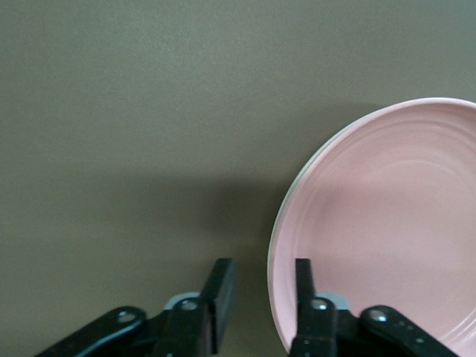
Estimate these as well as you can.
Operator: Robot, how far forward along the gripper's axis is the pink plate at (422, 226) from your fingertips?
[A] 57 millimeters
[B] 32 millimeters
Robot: B
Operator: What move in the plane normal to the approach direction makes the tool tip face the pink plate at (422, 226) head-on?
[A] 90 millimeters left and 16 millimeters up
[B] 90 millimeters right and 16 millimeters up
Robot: B
